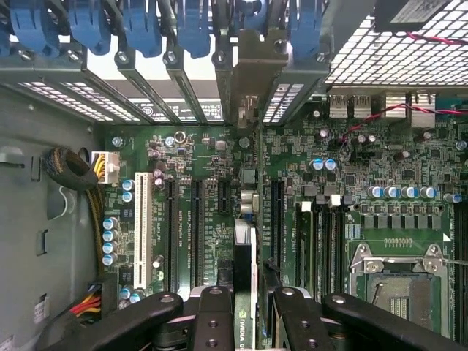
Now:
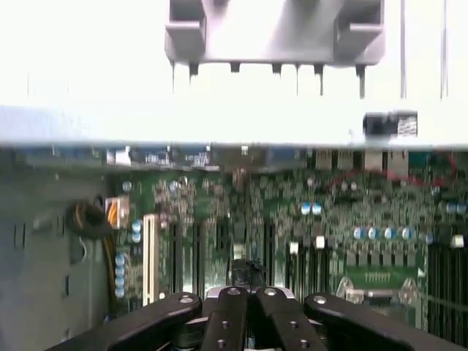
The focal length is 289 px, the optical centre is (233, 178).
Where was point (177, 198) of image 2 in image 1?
[173, 154]
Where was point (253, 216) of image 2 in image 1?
[259, 175]
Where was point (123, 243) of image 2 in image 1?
[113, 205]
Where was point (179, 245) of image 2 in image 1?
[176, 206]
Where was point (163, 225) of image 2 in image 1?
[157, 183]
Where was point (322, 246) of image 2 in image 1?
[337, 203]
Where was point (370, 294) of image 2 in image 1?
[390, 260]
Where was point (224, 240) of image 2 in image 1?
[226, 201]
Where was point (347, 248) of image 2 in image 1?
[364, 211]
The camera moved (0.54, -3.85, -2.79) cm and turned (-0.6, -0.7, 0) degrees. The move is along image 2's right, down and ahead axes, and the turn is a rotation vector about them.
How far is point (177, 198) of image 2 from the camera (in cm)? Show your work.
Same point in image 1: (173, 154)
Lens distortion: small
Corrected for the turn = (173, 154) rotated by (0.6, 0.7, 0) degrees = (177, 151)
Disparity in y = 151 - 198 = -47 px
Pixels from centre = 151 - 178 = -27 px
Depth = (focal length * move down - pixels from centre * move ahead) / disparity = (289 * (-3.85) - (-27) * (-2.79)) / (-47) = (-1112.65 - 75.33) / (-47) = -1187.98 / (-47) = 25.3 cm
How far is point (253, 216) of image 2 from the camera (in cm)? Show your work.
Same point in image 1: (259, 175)
Lens distortion: small
Corrected for the turn = (259, 175) rotated by (0.6, 0.7, 0) degrees = (263, 172)
Disparity in y = 172 - 216 = -44 px
Pixels from centre = 172 - 178 = -6 px
Depth = (focal length * move down - pixels from centre * move ahead) / disparity = (289 * (-3.85) - (-6) * (-2.79)) / (-44) = (-1112.65 - 16.74) / (-44) = -1129.39 / (-44) = 25.7 cm
